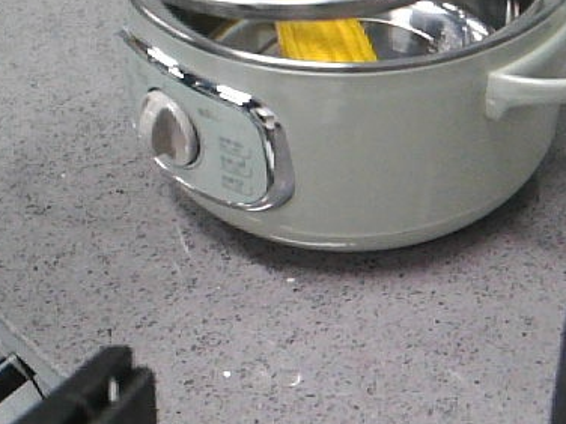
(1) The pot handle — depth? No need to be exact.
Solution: From where the picture was taken, the pot handle is about 321 mm away.
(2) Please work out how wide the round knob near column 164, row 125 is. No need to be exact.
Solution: A grasp on the round knob near column 164, row 125 requires a jaw opening of about 37 mm.
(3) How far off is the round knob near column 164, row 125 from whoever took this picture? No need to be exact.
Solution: Along the camera's viewing axis, the round knob near column 164, row 125 is 354 mm out.
